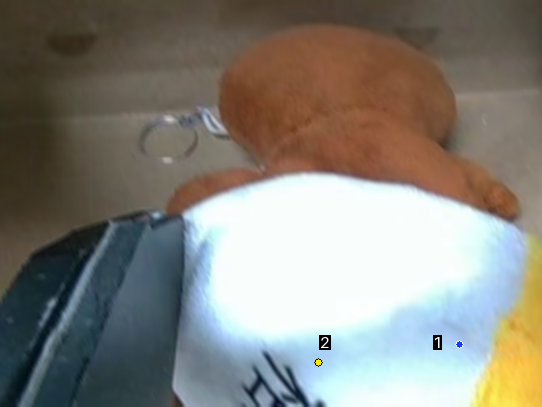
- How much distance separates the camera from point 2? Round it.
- Approximately 9 cm.
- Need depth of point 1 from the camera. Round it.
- Approximately 9 cm.
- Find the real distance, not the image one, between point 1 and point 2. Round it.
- 2 cm or so.
